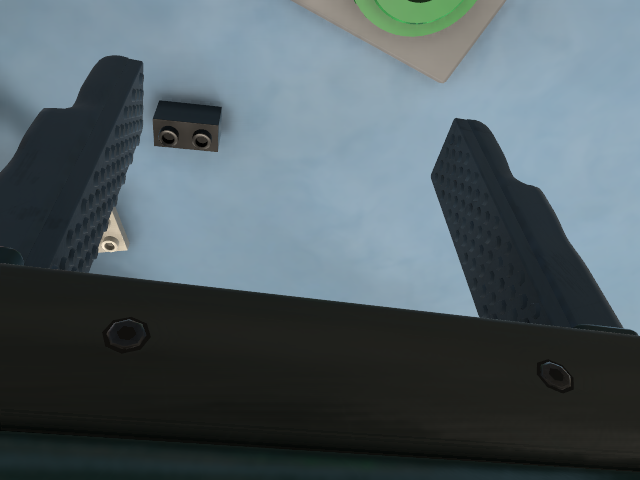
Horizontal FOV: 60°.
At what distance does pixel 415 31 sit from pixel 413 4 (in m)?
0.01

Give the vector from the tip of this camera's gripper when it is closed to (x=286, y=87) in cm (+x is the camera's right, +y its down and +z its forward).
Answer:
(-1.1, -4.6, 13.3)

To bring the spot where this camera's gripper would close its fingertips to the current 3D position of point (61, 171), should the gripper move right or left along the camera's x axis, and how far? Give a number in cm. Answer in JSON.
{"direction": "left", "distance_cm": 3.9}

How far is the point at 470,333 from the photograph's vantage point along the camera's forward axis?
0.231ft

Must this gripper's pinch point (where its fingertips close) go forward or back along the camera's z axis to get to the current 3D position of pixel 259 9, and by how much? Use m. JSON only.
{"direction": "forward", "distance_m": 0.107}

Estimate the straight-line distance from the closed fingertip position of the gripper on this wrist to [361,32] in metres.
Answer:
0.13

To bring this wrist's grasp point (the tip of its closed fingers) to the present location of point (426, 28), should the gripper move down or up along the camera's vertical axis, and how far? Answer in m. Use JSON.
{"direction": "up", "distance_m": 0.059}

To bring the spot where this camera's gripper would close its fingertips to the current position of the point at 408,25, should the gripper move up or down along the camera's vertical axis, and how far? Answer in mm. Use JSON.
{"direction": "up", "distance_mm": 60}

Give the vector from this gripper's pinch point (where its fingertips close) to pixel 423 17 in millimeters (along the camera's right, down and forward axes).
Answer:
(48, -60, 79)

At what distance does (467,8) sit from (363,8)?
44 mm

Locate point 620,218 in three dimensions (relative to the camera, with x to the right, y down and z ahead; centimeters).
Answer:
(19.0, -1.4, 35.1)

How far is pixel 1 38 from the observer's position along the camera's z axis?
259 millimetres

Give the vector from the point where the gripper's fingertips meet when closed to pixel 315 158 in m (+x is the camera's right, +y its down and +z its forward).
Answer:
(0.003, -0.014, 0.161)

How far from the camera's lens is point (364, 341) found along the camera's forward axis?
0.215 feet

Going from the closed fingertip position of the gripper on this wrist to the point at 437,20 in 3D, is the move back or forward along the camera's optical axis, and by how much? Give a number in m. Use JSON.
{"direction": "forward", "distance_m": 0.086}

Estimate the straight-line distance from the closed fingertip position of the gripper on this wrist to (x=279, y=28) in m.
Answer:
0.13

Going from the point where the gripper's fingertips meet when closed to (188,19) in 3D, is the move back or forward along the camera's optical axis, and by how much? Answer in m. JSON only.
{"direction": "forward", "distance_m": 0.108}

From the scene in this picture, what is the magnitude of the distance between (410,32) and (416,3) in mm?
15

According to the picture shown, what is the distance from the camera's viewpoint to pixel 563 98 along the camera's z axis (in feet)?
0.96

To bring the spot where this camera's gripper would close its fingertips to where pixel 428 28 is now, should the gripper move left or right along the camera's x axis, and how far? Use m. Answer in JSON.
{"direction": "right", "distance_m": 0.052}
